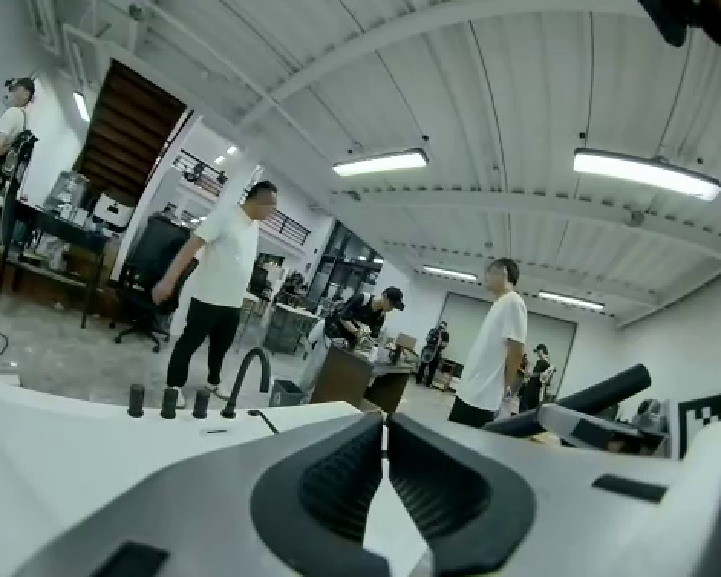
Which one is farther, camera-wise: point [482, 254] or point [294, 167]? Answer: point [482, 254]
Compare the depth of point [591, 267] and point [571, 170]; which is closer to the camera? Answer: point [571, 170]
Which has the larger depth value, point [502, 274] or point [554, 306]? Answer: point [554, 306]
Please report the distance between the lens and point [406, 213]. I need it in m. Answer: 3.78
